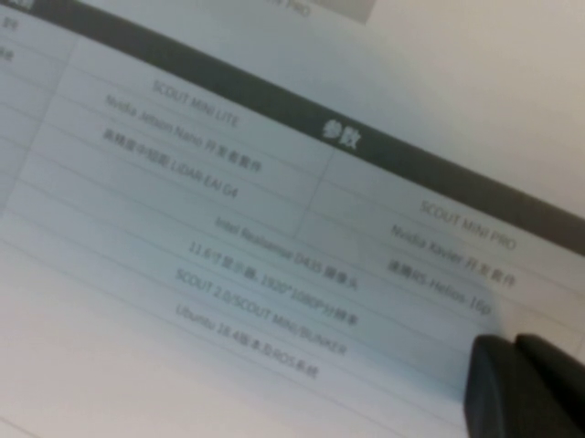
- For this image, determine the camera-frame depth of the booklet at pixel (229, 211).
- 13.1 centimetres.
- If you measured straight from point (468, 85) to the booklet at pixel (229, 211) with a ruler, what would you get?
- 6.4 centimetres.
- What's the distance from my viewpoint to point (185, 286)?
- 13.0 centimetres.
